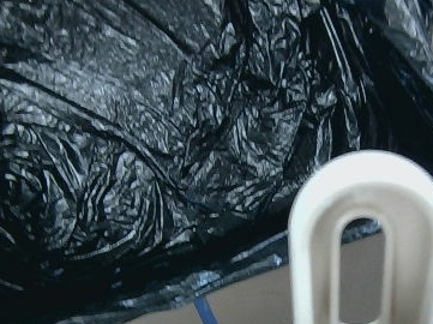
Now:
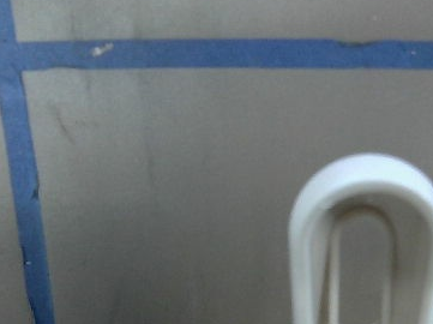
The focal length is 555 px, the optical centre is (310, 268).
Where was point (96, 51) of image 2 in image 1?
out of view
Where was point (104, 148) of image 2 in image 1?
out of view
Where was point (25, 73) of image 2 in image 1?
out of view
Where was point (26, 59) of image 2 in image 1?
out of view
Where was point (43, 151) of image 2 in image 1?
out of view
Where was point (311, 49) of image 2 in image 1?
out of view
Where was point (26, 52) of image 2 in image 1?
out of view
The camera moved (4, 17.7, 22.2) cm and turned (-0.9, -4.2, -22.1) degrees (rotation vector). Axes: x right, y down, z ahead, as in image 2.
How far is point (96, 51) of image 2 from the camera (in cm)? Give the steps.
Match in image 1: out of view, so can't triangulate
Depth ≈ 20.0 cm
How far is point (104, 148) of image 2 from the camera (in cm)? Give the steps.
Match in image 1: out of view, so can't triangulate
Depth ≈ 20.8 cm
